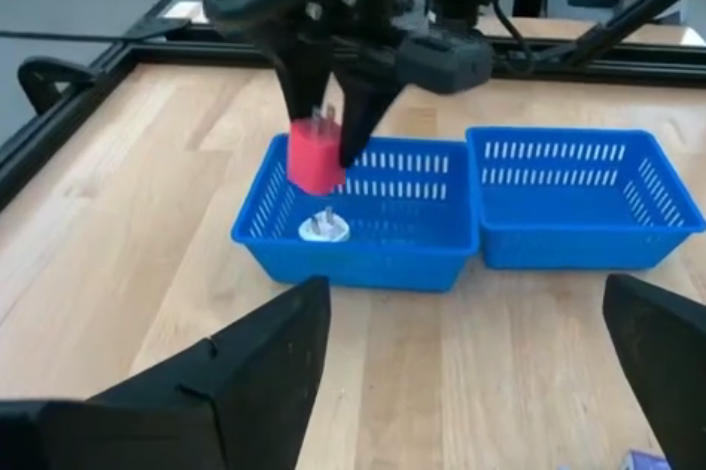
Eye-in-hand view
Follow the gripper's pointing line: does it get within 1.9 inches of the red charger? Answer yes or no.
No.
how far forward along the gripper's pointing direction is the red charger relative to the finger tips
Answer in inches.
7.7
